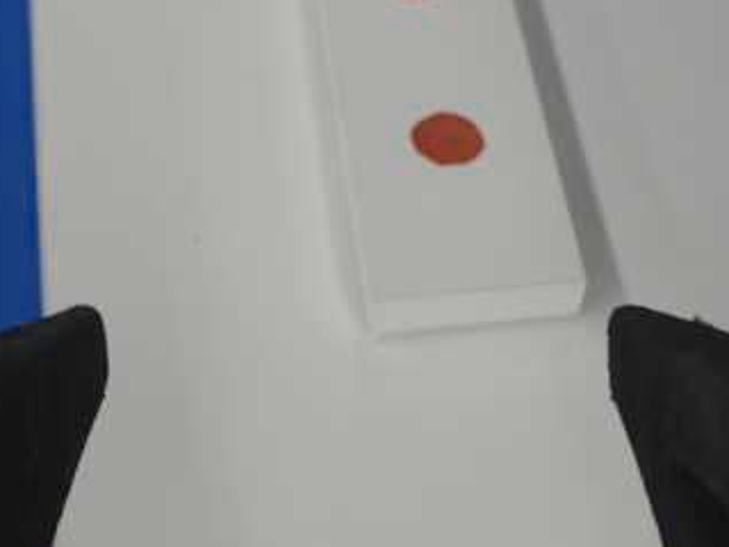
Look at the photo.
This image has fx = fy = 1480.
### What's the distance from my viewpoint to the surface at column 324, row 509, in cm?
~36.0 cm

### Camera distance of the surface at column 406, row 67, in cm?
~41.1 cm

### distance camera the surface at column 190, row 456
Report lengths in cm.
~36.9 cm

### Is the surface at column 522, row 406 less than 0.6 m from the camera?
Yes

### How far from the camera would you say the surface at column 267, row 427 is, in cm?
~37.3 cm

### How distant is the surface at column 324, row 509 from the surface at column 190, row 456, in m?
~0.037 m

